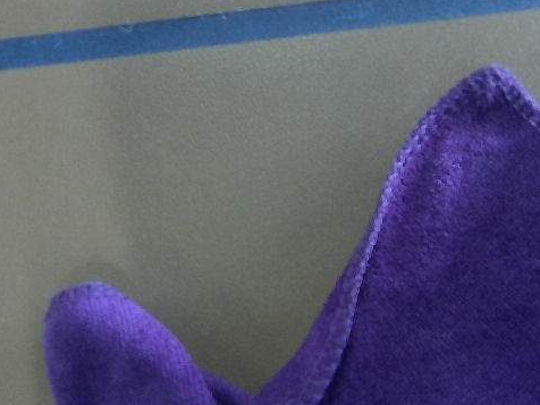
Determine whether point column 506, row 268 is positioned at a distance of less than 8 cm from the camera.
Nope.

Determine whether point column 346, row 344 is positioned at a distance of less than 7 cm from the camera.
Nope.

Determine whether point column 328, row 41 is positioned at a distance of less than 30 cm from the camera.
Yep.

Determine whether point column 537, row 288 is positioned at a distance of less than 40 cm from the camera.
Yep.

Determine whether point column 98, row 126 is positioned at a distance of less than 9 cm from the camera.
Nope.

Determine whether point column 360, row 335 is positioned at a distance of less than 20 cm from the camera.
Yep.

